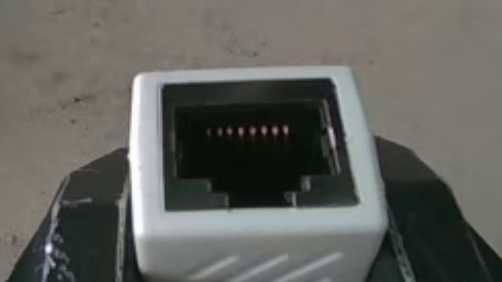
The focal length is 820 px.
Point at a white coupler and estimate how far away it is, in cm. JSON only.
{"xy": [254, 221], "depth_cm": 7.0}
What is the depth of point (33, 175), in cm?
13.8
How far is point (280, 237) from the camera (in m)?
0.070
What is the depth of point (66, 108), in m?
0.148
